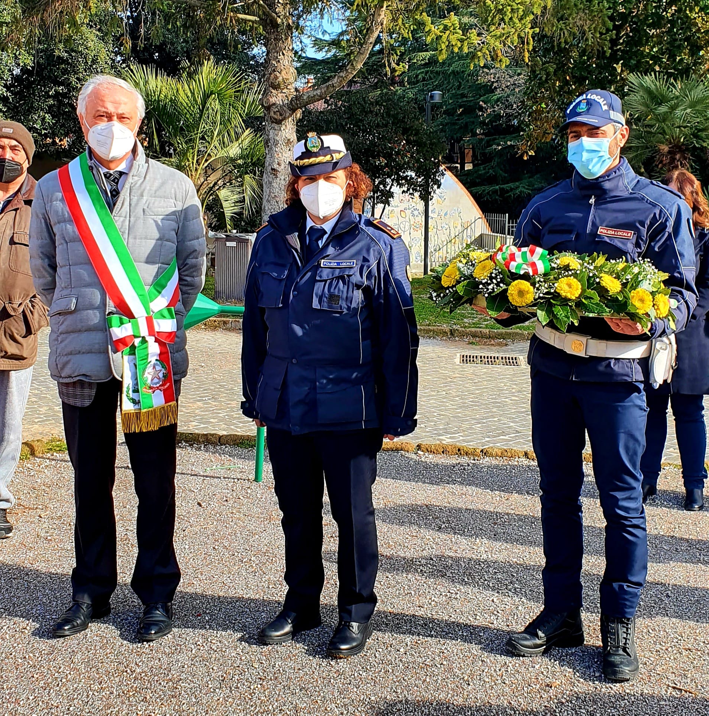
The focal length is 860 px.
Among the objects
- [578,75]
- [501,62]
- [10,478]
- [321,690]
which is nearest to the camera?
[321,690]

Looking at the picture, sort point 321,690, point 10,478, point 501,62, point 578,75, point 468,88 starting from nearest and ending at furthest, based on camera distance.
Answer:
point 321,690 < point 10,478 < point 501,62 < point 578,75 < point 468,88

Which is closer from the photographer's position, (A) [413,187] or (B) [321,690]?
(B) [321,690]

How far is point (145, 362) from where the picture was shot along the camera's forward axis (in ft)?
12.1

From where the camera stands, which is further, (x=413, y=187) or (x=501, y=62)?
(x=413, y=187)

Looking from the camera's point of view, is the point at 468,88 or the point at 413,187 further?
the point at 468,88

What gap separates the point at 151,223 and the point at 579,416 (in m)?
2.00

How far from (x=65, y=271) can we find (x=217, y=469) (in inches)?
117

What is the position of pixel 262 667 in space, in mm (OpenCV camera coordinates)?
(-372, 1248, 3471)

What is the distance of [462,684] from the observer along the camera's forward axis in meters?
3.35

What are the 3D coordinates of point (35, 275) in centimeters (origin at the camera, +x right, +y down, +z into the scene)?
(-141, -36, 379)

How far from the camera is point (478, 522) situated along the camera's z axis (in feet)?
17.5

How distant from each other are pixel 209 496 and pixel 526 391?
463 cm

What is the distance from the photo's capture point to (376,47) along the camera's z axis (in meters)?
36.9

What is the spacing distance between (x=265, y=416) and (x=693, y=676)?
2.03 meters

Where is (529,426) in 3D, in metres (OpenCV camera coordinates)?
(1.57, 0.61, 7.71)

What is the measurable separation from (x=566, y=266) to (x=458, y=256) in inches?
21.4

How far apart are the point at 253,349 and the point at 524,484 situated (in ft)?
9.76

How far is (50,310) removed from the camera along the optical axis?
376 cm

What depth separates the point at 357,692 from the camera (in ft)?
10.8

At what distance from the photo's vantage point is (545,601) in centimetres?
376

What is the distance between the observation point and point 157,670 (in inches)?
136

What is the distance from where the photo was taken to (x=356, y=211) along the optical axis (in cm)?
374
